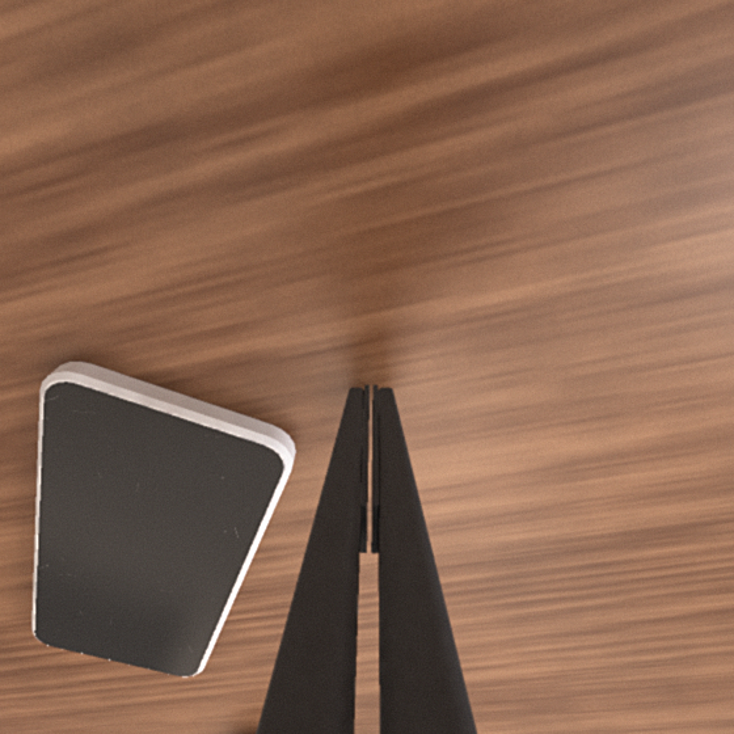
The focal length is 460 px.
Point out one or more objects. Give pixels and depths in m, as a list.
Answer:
- phone [146,517]: 0.140 m

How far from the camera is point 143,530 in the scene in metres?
0.14

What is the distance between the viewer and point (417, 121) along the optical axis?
0.09 meters

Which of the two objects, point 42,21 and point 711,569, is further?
point 711,569

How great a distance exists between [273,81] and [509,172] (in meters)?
0.05

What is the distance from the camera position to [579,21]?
8.0 centimetres

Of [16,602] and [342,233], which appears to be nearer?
[342,233]

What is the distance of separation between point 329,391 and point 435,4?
0.09m

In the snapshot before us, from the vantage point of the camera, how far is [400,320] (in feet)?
0.36

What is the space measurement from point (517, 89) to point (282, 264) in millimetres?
59

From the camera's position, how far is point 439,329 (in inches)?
4.41

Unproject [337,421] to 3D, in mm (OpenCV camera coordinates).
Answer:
(-8, 15, 128)

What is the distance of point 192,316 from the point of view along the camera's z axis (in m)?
0.11

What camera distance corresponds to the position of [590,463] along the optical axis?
13.2 centimetres

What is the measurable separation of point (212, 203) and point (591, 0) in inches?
3.14

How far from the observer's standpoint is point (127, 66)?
0.282ft

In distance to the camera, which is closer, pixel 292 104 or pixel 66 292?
pixel 292 104

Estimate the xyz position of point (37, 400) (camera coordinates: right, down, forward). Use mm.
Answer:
(-93, 9, 128)
